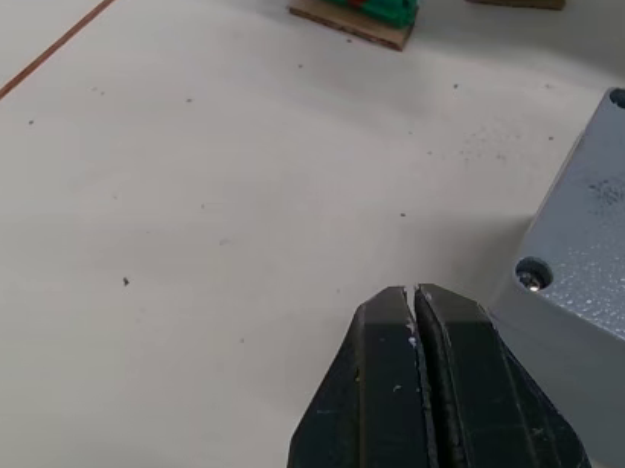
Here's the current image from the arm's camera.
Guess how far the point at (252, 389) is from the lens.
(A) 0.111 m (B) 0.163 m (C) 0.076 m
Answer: B
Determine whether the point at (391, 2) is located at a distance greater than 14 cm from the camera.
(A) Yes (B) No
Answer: A
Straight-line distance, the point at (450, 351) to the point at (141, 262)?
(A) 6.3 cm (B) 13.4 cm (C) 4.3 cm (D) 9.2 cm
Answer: B
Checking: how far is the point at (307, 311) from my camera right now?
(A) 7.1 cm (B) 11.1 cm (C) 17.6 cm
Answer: C
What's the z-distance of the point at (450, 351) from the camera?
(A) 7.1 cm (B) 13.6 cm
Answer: A
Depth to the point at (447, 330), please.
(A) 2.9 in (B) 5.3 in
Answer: A
